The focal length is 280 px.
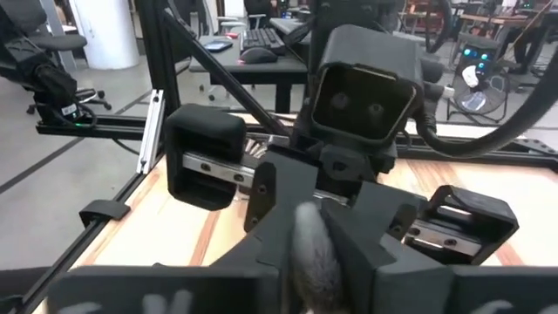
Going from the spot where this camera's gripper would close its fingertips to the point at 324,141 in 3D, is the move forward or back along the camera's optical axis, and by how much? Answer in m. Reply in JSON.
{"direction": "forward", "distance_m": 0.046}

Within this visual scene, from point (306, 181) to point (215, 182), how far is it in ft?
0.197

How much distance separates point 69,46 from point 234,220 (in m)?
3.143

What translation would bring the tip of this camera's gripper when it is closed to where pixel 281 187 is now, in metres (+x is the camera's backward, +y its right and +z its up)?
(-0.035, -0.010, 0.004)

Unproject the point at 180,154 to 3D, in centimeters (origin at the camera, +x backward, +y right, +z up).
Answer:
(-16.1, -5.7, 0.2)

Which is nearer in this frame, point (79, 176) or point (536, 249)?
point (536, 249)

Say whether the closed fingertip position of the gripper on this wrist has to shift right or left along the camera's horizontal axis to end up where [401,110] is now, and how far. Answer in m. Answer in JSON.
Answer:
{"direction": "right", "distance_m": 0.047}

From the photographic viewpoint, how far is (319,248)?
0.083m

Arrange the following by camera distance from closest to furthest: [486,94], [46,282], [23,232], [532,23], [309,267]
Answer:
1. [309,267]
2. [46,282]
3. [23,232]
4. [486,94]
5. [532,23]

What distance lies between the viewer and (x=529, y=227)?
389mm

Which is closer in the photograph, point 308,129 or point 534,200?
point 308,129

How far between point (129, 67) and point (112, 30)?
0.515 metres

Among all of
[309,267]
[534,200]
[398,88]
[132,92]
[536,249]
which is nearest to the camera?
[309,267]

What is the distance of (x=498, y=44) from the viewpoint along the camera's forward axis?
3.314m

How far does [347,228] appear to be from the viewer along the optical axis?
7.9cm

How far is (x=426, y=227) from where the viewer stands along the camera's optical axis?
150 millimetres

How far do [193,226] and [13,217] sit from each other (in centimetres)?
173.1

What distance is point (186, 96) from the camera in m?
3.033

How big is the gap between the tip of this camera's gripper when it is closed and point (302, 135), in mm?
57

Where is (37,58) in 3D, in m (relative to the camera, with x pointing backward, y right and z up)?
(-0.494, -0.426, 0.176)

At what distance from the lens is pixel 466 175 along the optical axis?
49.5cm

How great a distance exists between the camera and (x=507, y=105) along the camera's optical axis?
10.191 ft

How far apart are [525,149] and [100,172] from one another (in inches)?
83.68

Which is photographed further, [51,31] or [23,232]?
[51,31]

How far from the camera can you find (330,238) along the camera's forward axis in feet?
0.291

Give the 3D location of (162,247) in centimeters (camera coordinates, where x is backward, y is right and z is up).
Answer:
(-33.5, -13.9, -10.5)

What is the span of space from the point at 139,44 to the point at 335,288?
4.596m
